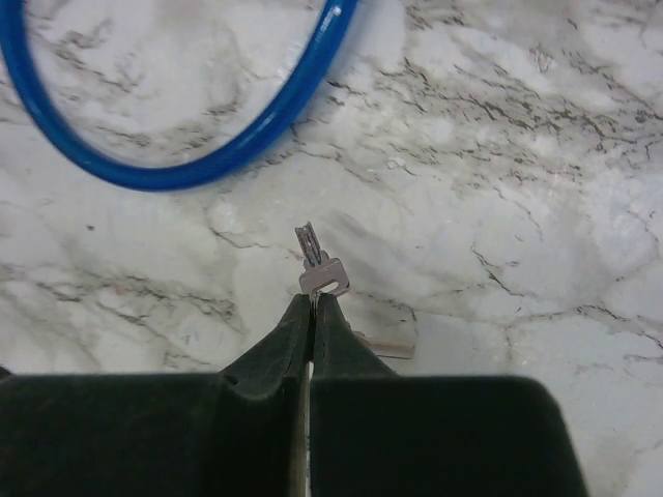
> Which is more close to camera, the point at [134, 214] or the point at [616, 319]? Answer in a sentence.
That's the point at [616, 319].
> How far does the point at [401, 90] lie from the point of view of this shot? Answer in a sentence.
The point at [401, 90] sits about 17.2 centimeters away.
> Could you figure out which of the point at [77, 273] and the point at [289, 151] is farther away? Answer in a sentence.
That would be the point at [77, 273].
